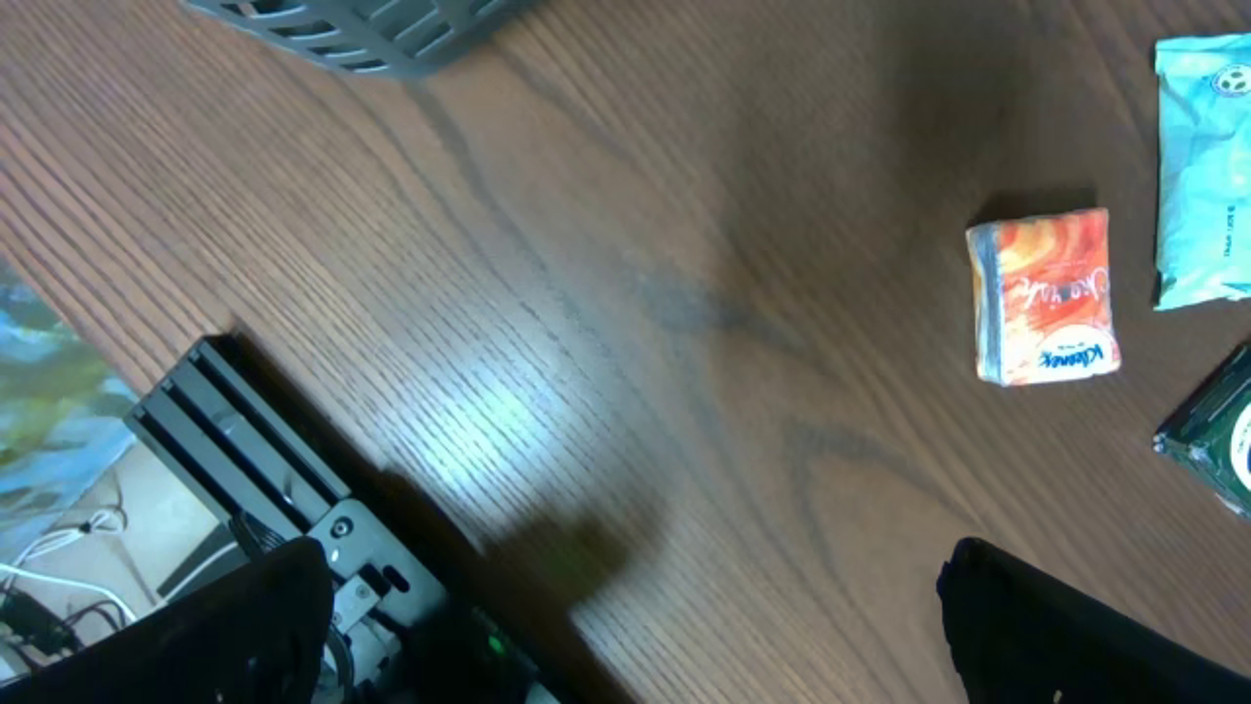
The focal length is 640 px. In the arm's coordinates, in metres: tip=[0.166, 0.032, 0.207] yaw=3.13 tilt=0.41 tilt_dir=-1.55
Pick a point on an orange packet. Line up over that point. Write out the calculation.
Orange packet: pixel (1040, 255)
Spot straight below the gripper: (634, 398)
Gap right in the image ≈ 0.173 m
Gap up in the image ≈ 0.069 m
Image right, in the arm's axes = (cos(yaw), sin(yaw)) = (cos(3.13), sin(3.13)) = (-1.000, 0.012)
Image up, in the arm's axes = (-sin(yaw), cos(yaw)) = (-0.012, -1.000)
Move = gap right · image right + gap up · image up = 0.173 · (-1.000, 0.012) + 0.069 · (-0.012, -1.000) = (-0.174, -0.067) m
New position = tip + move = (0.166, 0.032) + (-0.174, -0.067) = (-0.008, -0.035) m
Length of the move = √((-0.174)² + (-0.067)²) = 0.186 m
Lined up already (within 0.02 m)? 0.186 ≥ 0.02, so no
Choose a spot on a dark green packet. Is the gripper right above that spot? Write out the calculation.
Dark green packet: pixel (1205, 431)
Spot straight below the gripper: (634, 398)
Gap right in the image ≈ 0.261 m
Gap up in the image ≈ -0.008 m
Image right, in the arm's axes = (cos(yaw), sin(yaw)) = (cos(3.13), sin(3.13)) = (-1.000, 0.012)
Image up, in the arm's axes = (-sin(yaw), cos(yaw)) = (-0.012, -1.000)
Move = gap right · image right + gap up · image up = 0.261 · (-1.000, 0.012) + (-0.008) · (-0.012, -1.000) = (-0.261, 0.011) m
New position = tip + move = (0.166, 0.032) + (-0.261, 0.011) = (-0.095, 0.043) m
Length of the move = √((-0.261)² + 0.011²) = 0.261 m
Lined up (within 0.02 m)? 0.261 ≥ 0.02, so no
